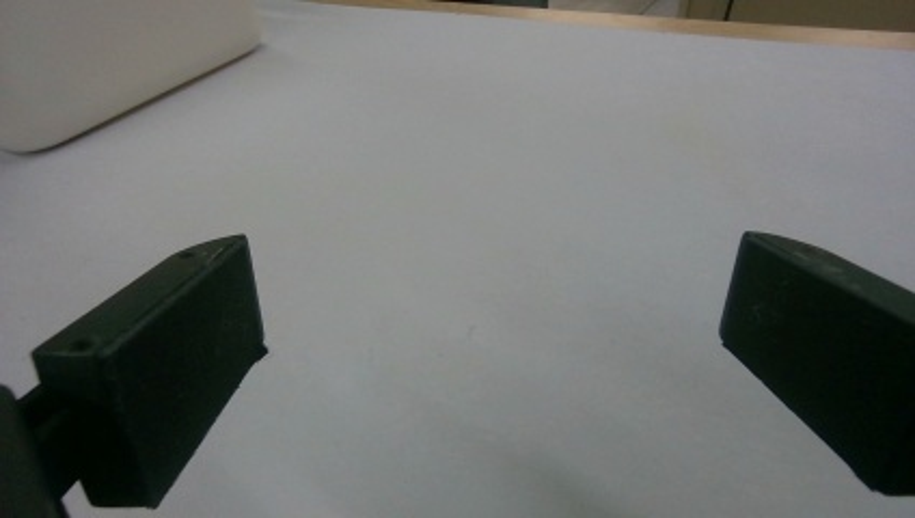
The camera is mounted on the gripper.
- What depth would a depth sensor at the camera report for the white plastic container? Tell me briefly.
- Approximately 32.5cm.
